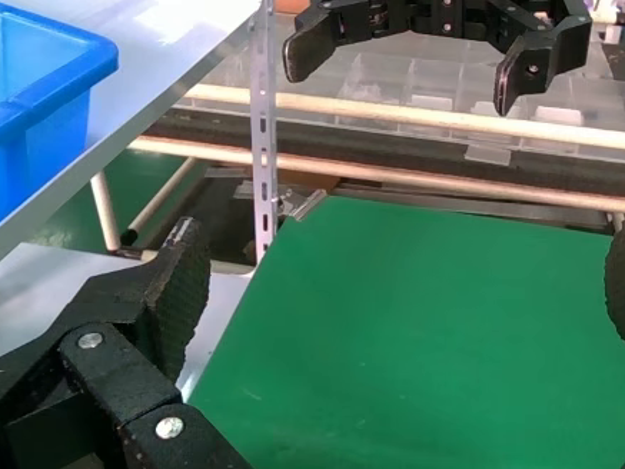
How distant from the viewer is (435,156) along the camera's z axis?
1019 millimetres

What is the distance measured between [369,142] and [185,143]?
0.313 m

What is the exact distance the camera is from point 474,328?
2.144ft

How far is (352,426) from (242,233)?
106.0 centimetres

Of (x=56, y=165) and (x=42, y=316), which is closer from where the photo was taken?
(x=56, y=165)

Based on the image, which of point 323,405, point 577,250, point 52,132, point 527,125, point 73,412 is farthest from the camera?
point 527,125

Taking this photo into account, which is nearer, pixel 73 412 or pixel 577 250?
pixel 73 412

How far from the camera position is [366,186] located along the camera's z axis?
3.584ft

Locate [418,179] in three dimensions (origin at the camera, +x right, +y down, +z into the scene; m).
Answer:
(0.177, -0.092, 1.019)

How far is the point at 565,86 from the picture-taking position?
1.127 metres

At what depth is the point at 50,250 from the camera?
976 mm

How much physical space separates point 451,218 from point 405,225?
0.065m

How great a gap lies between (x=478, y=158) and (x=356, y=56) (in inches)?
15.69

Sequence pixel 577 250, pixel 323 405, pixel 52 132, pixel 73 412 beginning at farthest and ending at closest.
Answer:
pixel 577 250
pixel 323 405
pixel 52 132
pixel 73 412

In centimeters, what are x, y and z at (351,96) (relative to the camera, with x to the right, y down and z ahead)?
(7.1, -24.8, 110.6)

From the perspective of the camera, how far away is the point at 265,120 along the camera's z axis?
2.369ft

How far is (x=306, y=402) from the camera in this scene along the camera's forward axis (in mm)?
583

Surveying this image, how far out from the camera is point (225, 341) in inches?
25.33

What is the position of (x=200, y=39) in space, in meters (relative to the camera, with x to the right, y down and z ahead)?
(-0.093, -0.165, 0.531)

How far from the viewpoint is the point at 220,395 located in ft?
1.940

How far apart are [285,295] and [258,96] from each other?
22.5cm

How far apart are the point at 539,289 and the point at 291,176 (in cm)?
54.0

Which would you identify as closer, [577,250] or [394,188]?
[577,250]
